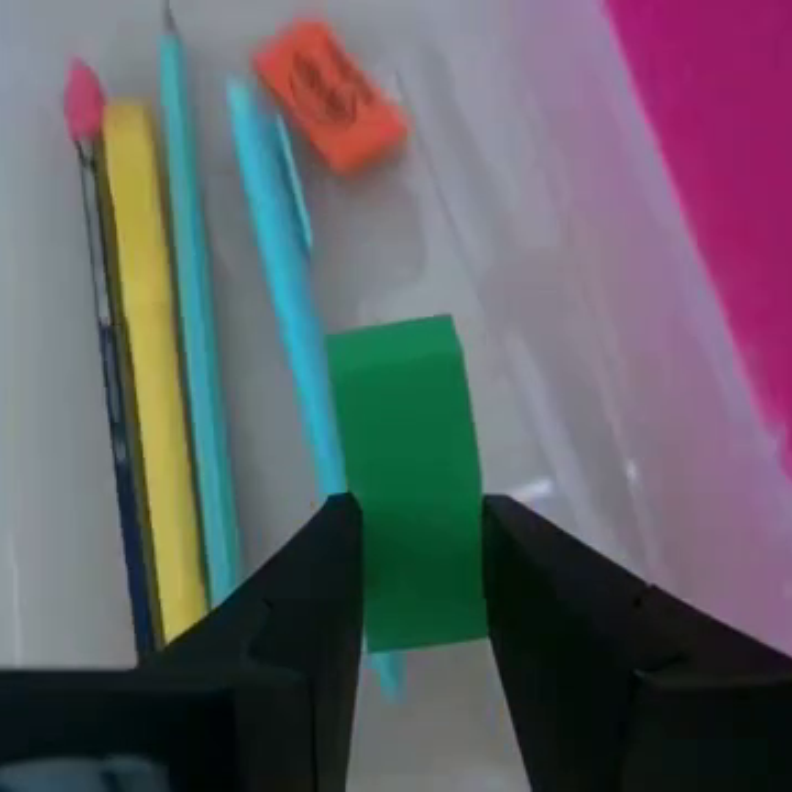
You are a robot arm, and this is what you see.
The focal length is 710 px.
Q: Please, the length of the small green rectangular eraser near 397,361? Reply in plain English.
A: Best guess, 47 mm.
Q: Tell me if the small green rectangular eraser near 397,361 would slide into a 8 mm opening without touching the sides. Return a boolean.
A: False
